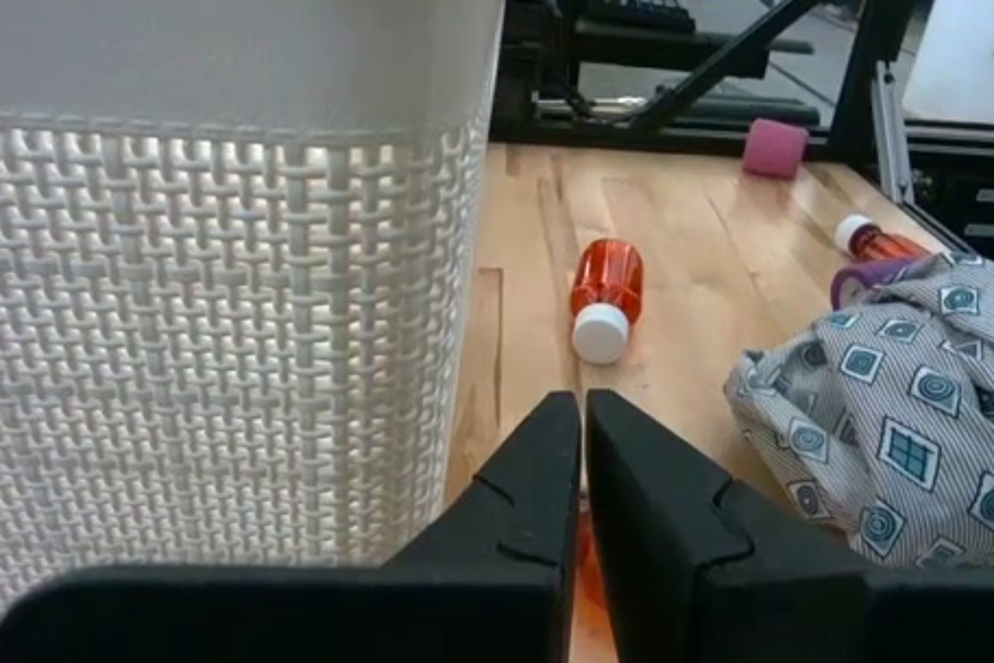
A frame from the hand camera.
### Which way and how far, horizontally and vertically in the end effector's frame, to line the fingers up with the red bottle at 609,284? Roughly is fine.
You'd move 4cm right and 8cm down.

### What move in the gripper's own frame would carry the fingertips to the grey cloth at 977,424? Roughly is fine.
Travel 14cm right, 7cm down and 11cm forward.

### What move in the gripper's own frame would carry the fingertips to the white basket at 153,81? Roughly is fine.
Travel 6cm left, 5cm up and 1cm forward.

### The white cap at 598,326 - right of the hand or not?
Yes

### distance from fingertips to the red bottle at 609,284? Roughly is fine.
roughly 31cm

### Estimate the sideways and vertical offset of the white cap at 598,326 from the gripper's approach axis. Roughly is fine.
It's 3cm right and 9cm down in the gripper's frame.

